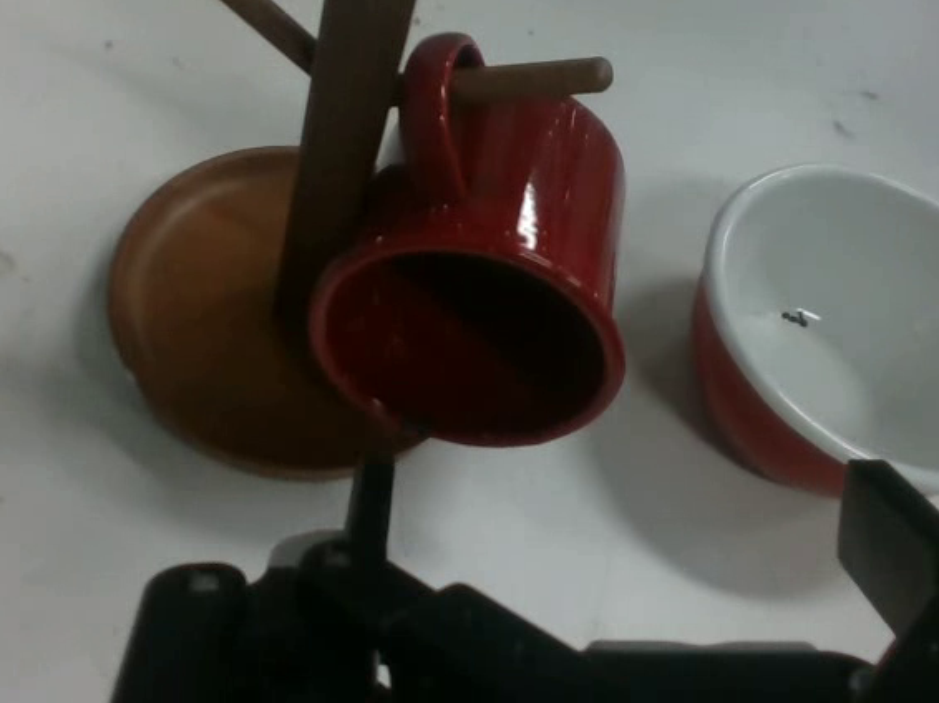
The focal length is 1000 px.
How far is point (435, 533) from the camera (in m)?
0.375
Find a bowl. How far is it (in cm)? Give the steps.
Pixel: (843, 322)
Opposite edges: (832, 166), (832, 496)
Size in pixels = 496 - 166 = 330 px
Physical size ≈ 13.7 cm
Depth = focal length × physical size / size in pixels = 1000 × 13.7 / 330 = 41.5 cm
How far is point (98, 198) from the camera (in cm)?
41.9
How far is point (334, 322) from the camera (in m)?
0.323
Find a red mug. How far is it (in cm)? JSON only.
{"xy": [486, 287], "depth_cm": 37.6}
